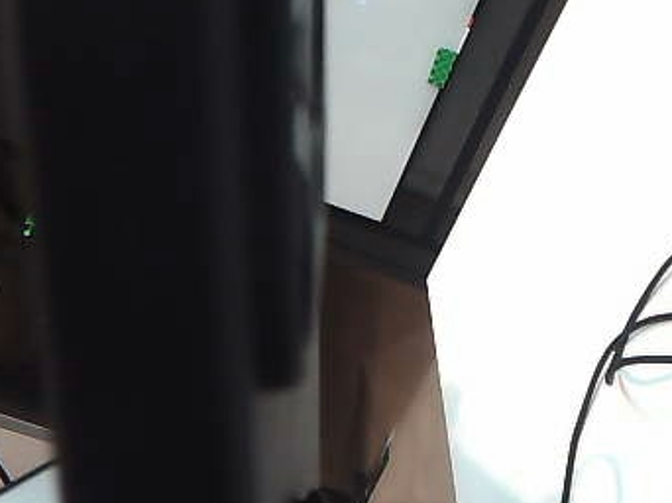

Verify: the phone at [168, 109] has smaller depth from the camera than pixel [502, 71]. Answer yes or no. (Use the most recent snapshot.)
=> yes
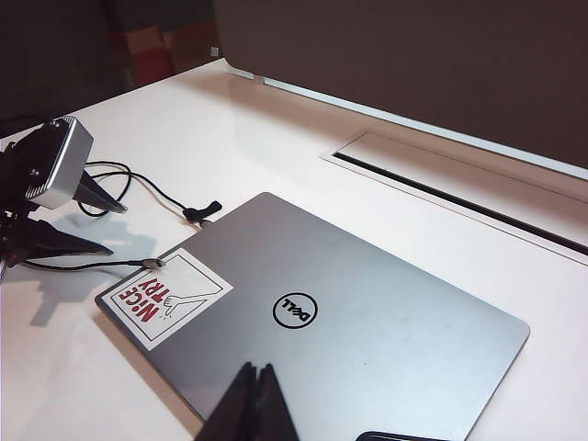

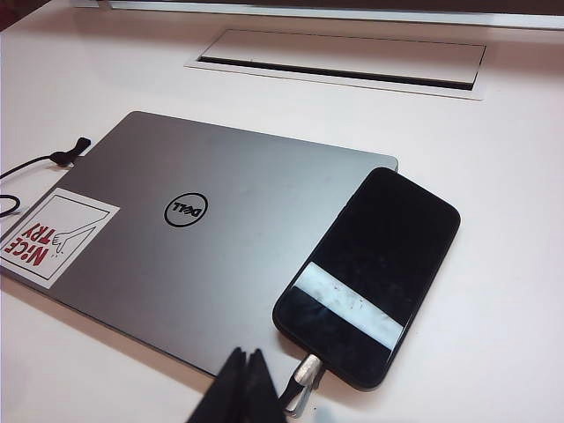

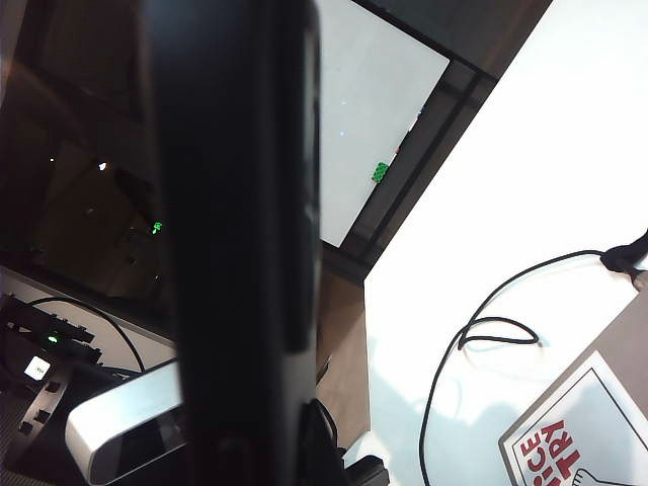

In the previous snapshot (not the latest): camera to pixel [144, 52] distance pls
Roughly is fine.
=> 627 mm.
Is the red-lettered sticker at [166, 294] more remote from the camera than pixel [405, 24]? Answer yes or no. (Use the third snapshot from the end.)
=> no
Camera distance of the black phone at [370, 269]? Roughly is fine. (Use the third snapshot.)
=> Depth: 281 mm.
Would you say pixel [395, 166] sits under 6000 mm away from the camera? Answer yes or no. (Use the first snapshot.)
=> yes
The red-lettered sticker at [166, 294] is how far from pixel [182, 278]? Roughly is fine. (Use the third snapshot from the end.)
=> Roughly 22 mm in a straight line.
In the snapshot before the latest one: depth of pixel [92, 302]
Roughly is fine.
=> The depth is 312 mm.
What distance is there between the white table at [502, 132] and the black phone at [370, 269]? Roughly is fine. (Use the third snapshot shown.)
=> Around 212 mm, point to point.
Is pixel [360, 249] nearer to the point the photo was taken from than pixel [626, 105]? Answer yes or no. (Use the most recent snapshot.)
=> no
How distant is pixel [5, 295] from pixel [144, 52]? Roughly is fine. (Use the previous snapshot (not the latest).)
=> Roughly 422 mm in a straight line.
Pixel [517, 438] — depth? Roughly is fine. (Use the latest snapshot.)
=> About 303 mm.
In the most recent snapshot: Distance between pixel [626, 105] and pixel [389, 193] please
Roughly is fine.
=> Roughly 2416 mm.
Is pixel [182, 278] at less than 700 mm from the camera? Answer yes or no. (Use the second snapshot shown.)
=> yes
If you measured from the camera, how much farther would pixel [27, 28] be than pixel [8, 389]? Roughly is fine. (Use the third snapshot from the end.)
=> Approximately 1972 mm.
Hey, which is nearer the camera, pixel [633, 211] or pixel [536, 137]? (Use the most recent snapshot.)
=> Pixel [633, 211], I think.
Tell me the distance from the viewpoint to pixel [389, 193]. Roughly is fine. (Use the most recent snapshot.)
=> 2803 mm from the camera.
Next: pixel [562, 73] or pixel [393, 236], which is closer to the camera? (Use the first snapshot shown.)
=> Pixel [562, 73] is in front.
